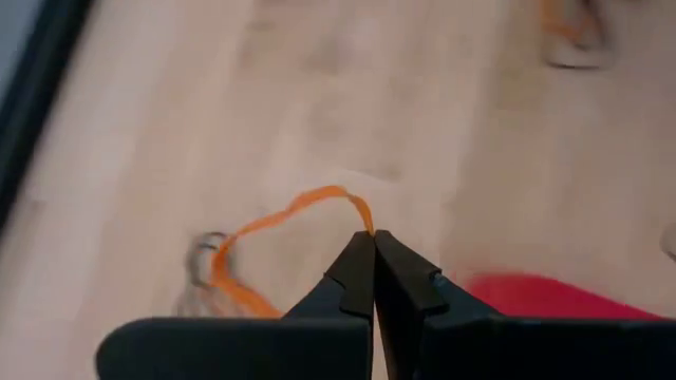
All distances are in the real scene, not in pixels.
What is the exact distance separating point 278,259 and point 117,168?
13.3cm

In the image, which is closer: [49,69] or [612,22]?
[49,69]

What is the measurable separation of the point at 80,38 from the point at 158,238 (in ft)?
0.52

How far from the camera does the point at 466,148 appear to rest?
25.8 cm

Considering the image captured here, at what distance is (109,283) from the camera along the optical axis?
0.24 metres

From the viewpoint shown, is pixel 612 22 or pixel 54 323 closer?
pixel 54 323

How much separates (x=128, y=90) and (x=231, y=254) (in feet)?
0.47

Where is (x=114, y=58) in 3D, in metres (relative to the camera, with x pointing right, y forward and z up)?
(-0.166, 0.249, 0.099)

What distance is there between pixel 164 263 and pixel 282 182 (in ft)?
0.33

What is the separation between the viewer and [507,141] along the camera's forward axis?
10.24 inches

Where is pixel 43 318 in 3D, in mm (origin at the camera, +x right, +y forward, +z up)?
(-206, 235, -87)

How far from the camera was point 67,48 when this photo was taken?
0.793ft

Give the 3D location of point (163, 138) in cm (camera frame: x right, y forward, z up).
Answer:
(-12.9, 24.7, 4.0)

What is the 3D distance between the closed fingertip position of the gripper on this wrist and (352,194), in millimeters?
143

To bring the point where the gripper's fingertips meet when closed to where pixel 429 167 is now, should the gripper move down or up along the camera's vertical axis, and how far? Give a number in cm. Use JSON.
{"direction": "up", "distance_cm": 3.9}

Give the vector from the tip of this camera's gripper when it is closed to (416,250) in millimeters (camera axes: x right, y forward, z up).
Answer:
(45, 142, -23)

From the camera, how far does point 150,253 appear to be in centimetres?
24.1

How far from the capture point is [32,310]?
0.23 meters

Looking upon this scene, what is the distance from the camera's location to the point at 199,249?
243 mm

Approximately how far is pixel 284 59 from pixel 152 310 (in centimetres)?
20.5

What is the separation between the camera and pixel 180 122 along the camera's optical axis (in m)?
0.25

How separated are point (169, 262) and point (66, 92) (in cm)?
14.5

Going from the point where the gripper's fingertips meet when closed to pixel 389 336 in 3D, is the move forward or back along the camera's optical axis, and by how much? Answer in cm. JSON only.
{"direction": "back", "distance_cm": 2.5}

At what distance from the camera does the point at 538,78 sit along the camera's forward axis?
265mm
